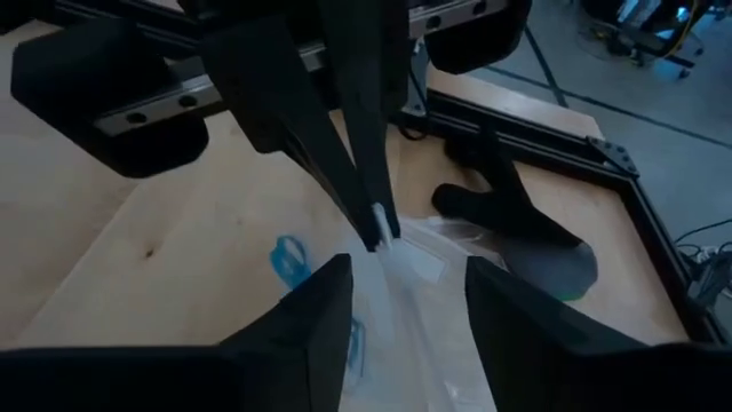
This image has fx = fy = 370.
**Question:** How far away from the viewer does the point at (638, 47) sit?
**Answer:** 3346 mm

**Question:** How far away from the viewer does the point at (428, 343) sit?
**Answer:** 277 mm

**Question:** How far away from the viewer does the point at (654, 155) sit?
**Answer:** 2233 mm

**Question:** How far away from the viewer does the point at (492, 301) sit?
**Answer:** 83 mm

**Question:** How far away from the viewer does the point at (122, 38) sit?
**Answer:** 128 mm

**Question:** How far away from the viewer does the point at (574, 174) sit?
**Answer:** 469 mm

